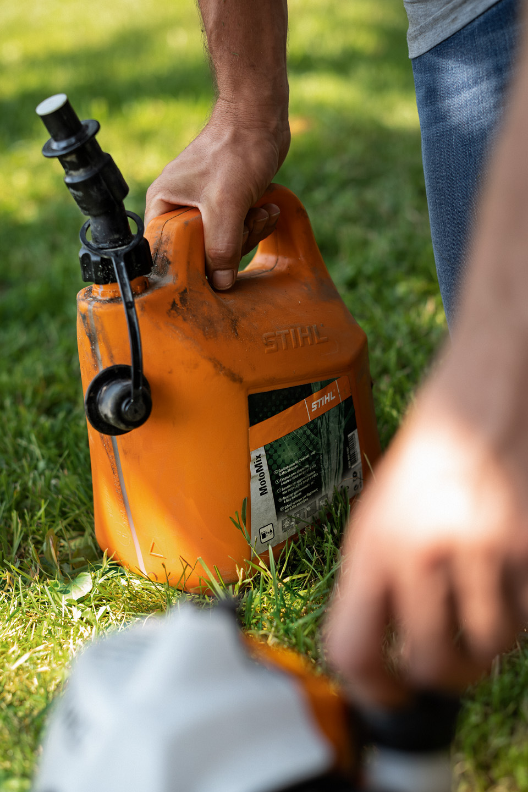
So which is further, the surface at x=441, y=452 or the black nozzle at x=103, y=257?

The black nozzle at x=103, y=257, it's more distant.

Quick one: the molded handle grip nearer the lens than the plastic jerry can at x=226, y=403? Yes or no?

No

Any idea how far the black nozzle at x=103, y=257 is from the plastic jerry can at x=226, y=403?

It's about 0.121 metres.

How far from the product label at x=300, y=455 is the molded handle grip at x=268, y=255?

They're about 0.179 metres apart.

